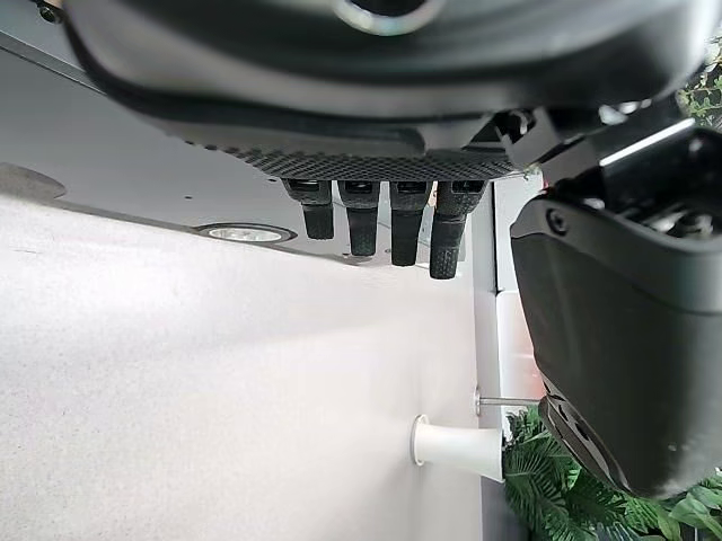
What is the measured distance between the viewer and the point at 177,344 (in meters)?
0.713

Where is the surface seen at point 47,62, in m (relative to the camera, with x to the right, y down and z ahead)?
(-0.213, -0.141, 0.215)

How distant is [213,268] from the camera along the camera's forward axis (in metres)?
0.799

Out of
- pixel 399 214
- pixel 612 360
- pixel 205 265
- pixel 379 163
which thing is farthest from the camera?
pixel 205 265

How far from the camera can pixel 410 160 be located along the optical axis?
3.41 inches

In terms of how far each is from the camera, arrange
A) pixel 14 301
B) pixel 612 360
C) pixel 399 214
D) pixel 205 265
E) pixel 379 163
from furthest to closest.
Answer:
1. pixel 205 265
2. pixel 14 301
3. pixel 399 214
4. pixel 379 163
5. pixel 612 360

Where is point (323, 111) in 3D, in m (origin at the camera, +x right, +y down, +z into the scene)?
(-0.009, -0.027, 0.054)

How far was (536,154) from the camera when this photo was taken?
6.2 cm

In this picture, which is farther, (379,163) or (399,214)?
(399,214)

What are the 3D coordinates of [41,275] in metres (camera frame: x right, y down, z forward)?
(-0.517, -0.011, 0.521)

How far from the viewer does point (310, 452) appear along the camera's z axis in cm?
108.3

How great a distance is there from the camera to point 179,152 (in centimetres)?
35.7

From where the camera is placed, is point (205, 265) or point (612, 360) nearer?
point (612, 360)

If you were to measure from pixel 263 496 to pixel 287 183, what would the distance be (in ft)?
3.322

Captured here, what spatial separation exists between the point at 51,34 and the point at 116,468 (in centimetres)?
67.1

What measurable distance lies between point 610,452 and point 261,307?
0.927 m

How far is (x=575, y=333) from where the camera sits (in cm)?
7.2

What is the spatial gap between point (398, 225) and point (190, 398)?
2.492 feet

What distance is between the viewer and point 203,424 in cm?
75.6

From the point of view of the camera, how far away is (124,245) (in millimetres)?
631

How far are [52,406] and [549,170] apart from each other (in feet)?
2.423

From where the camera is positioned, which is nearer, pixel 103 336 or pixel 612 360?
pixel 612 360

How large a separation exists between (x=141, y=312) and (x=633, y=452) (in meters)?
0.771
